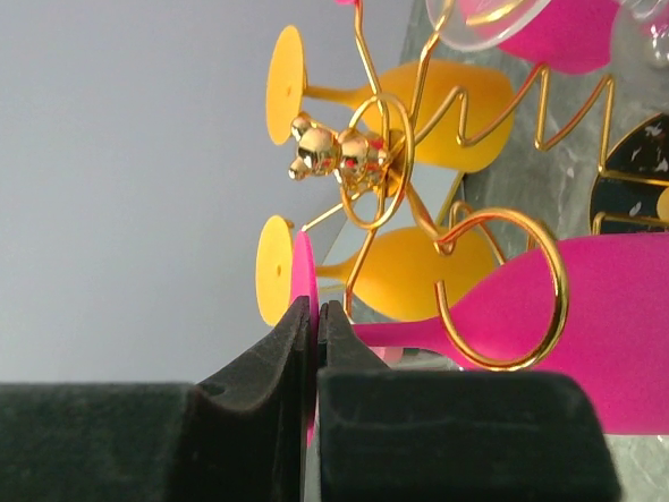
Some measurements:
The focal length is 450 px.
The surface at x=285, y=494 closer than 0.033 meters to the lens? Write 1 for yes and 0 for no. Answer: 0
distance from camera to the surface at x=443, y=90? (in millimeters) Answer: 316 millimeters.
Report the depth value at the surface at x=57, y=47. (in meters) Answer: 0.542 meters.
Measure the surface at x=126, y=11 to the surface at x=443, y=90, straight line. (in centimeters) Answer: 45.0 centimeters.
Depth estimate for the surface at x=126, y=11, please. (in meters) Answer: 0.552 meters.
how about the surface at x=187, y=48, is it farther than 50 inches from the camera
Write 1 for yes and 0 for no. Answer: 0
